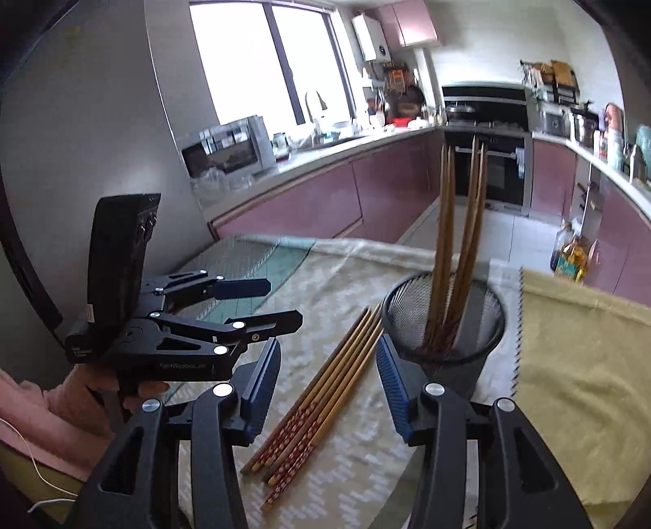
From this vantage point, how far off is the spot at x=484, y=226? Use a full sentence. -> The spot at x=484, y=226 lies at roughly 171.7 cm from the camera.
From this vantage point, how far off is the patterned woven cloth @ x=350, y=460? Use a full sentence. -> The patterned woven cloth @ x=350, y=460 lies at roughly 16.9 cm from the camera.
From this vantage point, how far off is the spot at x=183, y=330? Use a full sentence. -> The spot at x=183, y=330 lies at roughly 13.5 cm from the camera.
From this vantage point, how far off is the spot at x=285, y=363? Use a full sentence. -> The spot at x=285, y=363 lies at roughly 27.1 cm from the camera.
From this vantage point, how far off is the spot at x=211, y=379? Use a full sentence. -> The spot at x=211, y=379 lies at roughly 12.3 cm from the camera.
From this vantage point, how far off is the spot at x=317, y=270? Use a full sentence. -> The spot at x=317, y=270 lies at roughly 39.7 cm from the camera.
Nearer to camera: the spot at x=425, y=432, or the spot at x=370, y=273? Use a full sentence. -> The spot at x=425, y=432 and the spot at x=370, y=273 differ in depth, and the closer of them is the spot at x=425, y=432.
